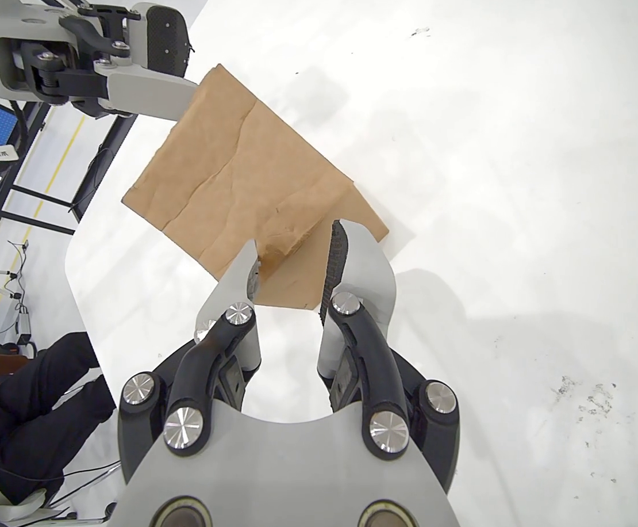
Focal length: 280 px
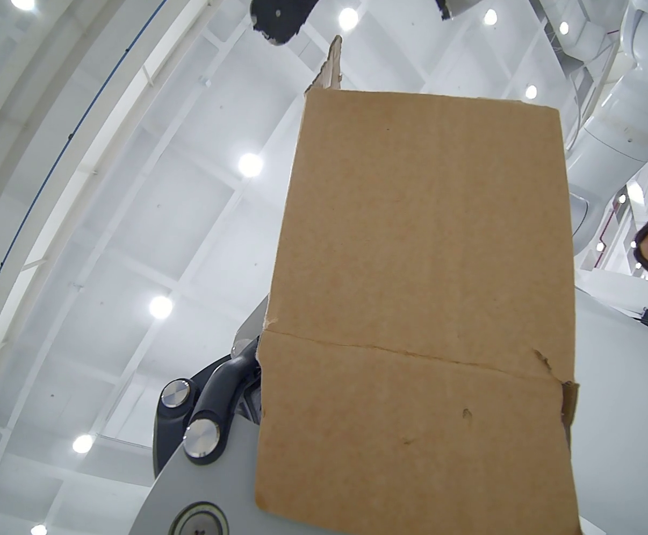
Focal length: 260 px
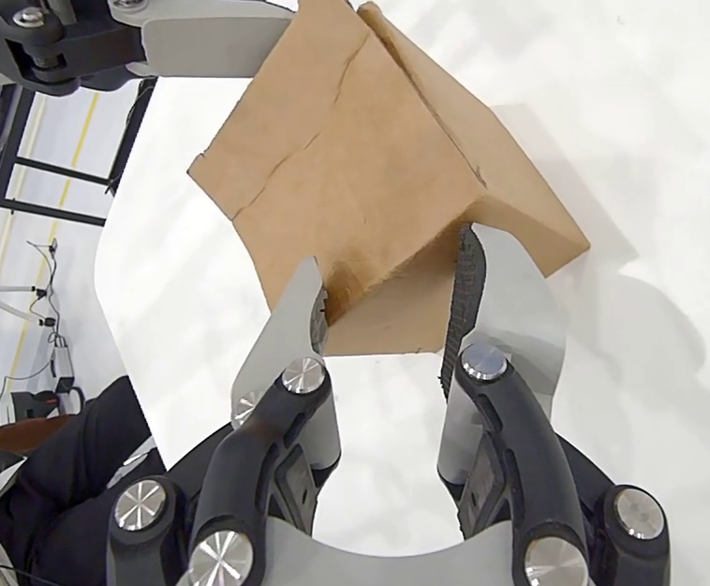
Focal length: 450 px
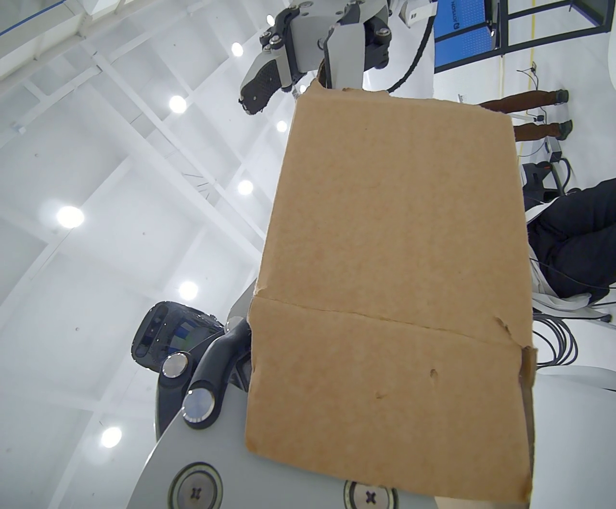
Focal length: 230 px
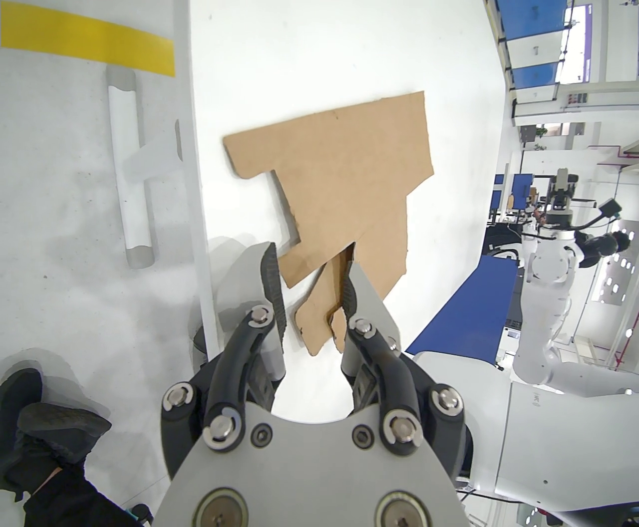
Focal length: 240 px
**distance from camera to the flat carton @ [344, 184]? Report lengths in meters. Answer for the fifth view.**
0.160

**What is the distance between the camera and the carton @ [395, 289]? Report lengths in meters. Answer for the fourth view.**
0.056

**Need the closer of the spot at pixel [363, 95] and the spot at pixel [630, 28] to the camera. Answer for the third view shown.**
spot at pixel [363, 95]

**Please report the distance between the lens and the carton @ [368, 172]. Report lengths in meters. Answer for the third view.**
0.123

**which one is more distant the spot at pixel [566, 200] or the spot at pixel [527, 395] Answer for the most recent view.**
spot at pixel [566, 200]

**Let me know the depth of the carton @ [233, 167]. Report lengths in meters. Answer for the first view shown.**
0.137

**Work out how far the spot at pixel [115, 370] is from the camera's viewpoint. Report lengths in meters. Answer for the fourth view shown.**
3.064

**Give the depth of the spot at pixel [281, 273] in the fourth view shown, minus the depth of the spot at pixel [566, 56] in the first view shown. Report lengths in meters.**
-0.097

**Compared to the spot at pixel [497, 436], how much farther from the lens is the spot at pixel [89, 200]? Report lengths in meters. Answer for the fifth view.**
0.154

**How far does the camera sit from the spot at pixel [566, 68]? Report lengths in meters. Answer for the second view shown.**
3.944

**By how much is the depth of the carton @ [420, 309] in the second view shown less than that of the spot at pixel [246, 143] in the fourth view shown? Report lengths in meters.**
4.113

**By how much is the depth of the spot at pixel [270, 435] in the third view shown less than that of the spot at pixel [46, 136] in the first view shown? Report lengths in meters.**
2.030

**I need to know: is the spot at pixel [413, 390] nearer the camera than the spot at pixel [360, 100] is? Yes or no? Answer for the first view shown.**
yes

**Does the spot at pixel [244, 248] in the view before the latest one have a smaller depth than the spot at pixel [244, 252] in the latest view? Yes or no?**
no

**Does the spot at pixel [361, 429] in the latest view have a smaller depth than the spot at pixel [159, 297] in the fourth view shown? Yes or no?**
yes

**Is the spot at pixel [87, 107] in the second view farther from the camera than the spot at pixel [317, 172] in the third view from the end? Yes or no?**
yes

